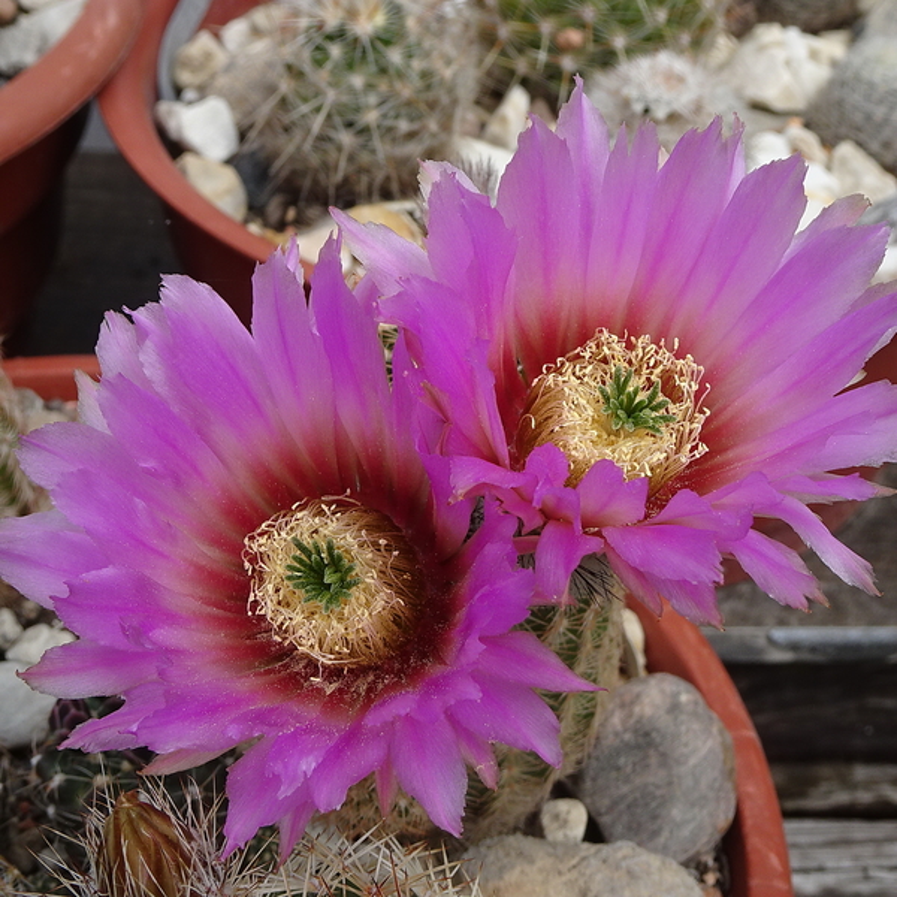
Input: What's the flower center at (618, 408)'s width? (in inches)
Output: Roughly 1.0 in.
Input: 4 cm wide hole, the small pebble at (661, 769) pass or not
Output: yes
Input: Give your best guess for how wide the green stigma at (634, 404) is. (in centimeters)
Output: Just about 1.1 cm.
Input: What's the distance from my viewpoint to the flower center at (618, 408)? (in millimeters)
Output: Looks like 218 mm.
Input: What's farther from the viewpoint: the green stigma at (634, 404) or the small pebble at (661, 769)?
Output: The small pebble is further.
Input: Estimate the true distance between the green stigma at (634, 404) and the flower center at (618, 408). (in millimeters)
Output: Straight line: 2 mm.
